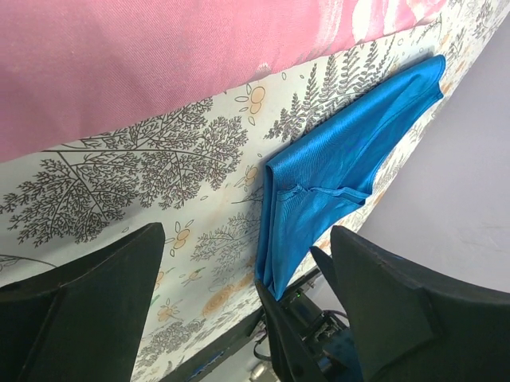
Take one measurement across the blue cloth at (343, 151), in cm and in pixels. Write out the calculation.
Real span ≈ 24.3 cm
Edges: (257, 248), (424, 60)
Apparent span = √((424 - 257)² + (248 - 60)²) = 251 px
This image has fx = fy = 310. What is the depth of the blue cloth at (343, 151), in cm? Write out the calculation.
Depth = focal length × real span / apparent span = 310 × 24.3 / 251 = 30.0 cm
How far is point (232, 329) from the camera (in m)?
0.430
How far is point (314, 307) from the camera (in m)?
0.550
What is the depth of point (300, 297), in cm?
56.4
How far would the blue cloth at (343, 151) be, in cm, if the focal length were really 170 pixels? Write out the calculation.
Depth = focal length × real span / apparent span = 170 × 24.3 / 251 = 16.5 cm
